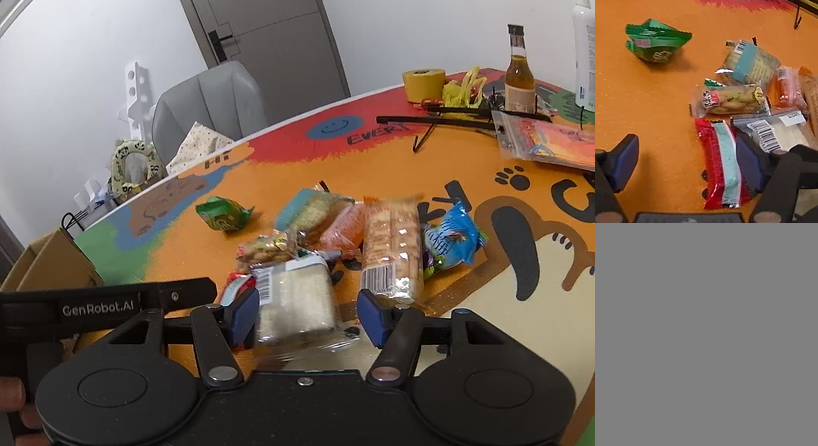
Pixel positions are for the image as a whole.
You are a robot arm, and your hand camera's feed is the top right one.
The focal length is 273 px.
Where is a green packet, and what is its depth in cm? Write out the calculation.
Location: (657, 45)
Endpoints: (625, 31), (677, 50)
Size in the image = √((677 - 625)² + (50 - 31)²) = 55 px
True size ≈ 4.7 cm
Distance from the camera = focal length × true size / size in the image = 273 × 4.7 / 55 = 23.3 cm
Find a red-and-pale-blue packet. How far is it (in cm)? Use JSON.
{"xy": [722, 169], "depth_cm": 17.4}
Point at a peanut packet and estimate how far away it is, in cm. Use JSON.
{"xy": [733, 99], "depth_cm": 21.7}
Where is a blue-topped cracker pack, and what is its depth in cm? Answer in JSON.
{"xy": [751, 63], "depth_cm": 24.9}
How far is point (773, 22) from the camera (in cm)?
36.8
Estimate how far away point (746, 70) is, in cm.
24.2
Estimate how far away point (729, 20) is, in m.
0.340
